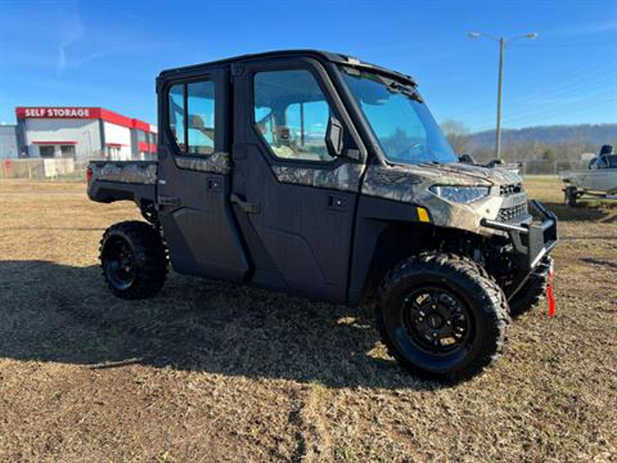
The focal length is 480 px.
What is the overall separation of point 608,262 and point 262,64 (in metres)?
6.26

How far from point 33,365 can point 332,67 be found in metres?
3.39

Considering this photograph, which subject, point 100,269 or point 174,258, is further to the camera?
point 100,269

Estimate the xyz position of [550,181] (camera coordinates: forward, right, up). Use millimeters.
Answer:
(35125, 17772, 3680)

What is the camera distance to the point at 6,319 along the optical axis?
4902 millimetres

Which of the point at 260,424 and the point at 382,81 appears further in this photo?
the point at 382,81

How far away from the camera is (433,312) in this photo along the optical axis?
3.55 m

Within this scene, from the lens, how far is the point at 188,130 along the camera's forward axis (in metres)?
4.67

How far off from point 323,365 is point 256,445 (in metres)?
1.11

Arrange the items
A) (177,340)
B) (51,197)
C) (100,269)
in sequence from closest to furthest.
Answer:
(177,340) → (100,269) → (51,197)

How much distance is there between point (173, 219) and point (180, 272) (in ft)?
1.92

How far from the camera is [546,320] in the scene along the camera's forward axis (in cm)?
480

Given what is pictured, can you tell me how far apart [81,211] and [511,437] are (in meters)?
14.0

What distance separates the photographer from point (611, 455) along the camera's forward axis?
2703 millimetres

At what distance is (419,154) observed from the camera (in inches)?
162

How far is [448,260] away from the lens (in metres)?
3.46

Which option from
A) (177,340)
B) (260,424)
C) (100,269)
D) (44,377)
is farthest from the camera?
(100,269)

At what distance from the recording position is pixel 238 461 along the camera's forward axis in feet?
8.84

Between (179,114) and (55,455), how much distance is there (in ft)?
10.4

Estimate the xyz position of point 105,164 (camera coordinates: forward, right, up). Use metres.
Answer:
(5.79, -2.46, 0.81)

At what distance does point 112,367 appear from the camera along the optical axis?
3.84 meters

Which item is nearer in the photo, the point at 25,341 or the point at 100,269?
the point at 25,341

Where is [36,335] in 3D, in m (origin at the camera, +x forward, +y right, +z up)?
(4.50, -2.56, -0.98)
